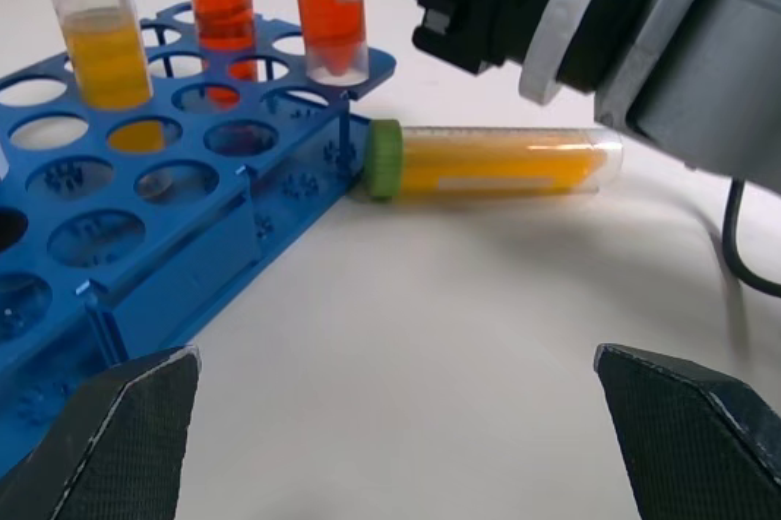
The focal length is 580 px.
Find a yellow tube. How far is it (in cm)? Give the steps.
Location: (492, 161)
Edges: (364, 160), (619, 160)
Apparent size = 619 - 364 = 255 px
Actual size: about 11.8 cm
Depth = focal length * actual size / apparent size = 580 * 11.8 / 255 = 26.8 cm
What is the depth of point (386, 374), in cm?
19.8
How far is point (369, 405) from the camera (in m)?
0.189
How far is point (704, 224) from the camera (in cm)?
26.1
